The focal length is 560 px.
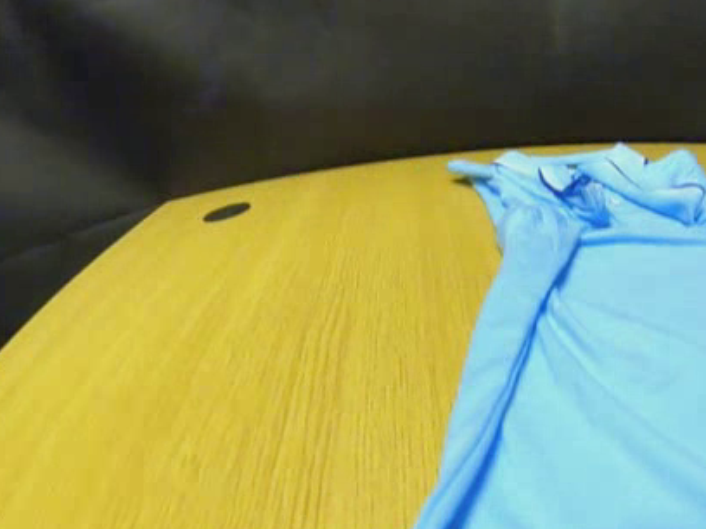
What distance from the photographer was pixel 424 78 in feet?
2.058

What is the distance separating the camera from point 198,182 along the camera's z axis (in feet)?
2.295

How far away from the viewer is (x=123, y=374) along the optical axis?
29.6 centimetres

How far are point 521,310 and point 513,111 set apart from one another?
0.466 m

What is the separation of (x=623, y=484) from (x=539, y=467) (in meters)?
0.030

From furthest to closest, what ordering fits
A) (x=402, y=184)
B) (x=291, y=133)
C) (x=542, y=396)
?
(x=291, y=133) > (x=402, y=184) > (x=542, y=396)

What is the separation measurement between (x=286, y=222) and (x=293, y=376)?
26.6cm

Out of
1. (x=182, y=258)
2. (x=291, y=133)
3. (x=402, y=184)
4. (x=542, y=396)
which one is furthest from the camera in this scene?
(x=291, y=133)

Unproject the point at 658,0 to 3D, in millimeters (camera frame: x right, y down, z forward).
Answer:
(339, -407, 553)

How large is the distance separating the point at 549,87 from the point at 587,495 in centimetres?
60.2

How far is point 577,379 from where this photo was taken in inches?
8.00

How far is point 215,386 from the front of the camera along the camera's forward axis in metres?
0.260

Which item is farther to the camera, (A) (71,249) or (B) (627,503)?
(A) (71,249)

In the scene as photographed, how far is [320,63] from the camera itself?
0.621m

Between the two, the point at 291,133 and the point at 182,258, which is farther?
the point at 291,133

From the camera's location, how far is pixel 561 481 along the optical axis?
15.7 cm

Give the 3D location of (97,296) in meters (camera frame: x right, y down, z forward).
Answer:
(-0.218, 0.018, 0.435)

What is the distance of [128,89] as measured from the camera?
62.8 cm

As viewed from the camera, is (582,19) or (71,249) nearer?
(582,19)

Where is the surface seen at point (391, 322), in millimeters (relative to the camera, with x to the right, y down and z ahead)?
(20, 34, 284)

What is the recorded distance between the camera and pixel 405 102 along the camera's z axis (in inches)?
25.24

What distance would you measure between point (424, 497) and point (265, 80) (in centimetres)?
59.2

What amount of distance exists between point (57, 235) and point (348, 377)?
607mm
